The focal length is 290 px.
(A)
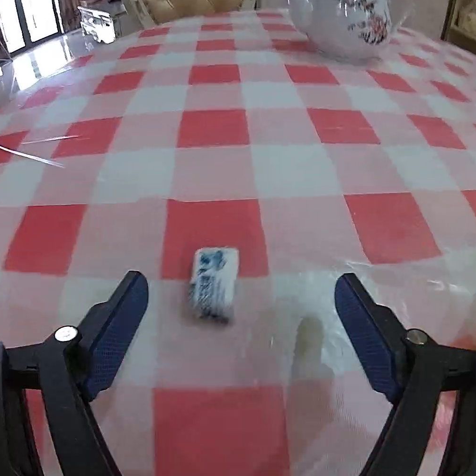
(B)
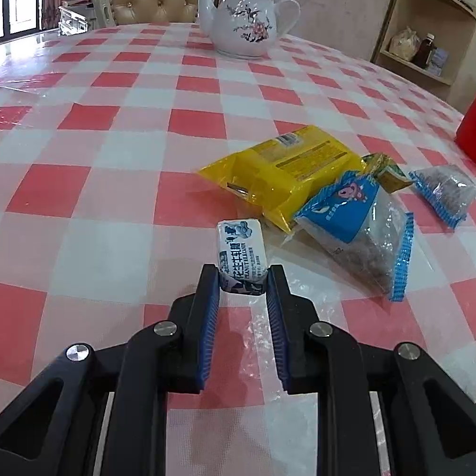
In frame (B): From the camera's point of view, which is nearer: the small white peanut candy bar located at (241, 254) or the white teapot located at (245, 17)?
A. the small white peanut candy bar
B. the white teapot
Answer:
A
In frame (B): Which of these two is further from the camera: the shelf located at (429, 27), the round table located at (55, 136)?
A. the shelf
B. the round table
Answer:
A
